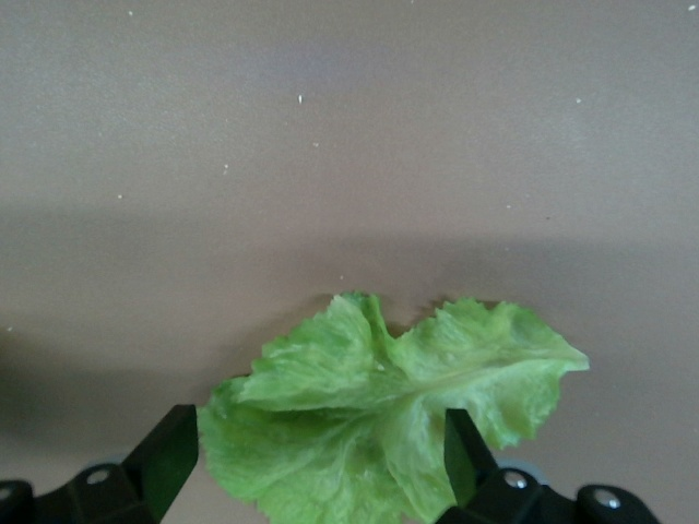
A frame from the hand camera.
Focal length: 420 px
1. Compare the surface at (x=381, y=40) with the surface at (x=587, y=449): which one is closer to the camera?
surface at (x=381, y=40)
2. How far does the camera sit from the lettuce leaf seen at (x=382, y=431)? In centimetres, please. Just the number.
18
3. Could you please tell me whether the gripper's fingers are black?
Yes, the gripper's fingers are black.
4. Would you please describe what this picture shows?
A green lettuce leaf lies on a plain brownish-grey surface between two black gripper fingers, with a few tiny pale specks scattered around.
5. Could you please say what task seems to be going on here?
The gripper seems to be picking up or putting down a lettuce leaf.
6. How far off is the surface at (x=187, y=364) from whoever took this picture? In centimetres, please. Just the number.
18
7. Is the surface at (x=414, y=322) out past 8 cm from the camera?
Yes
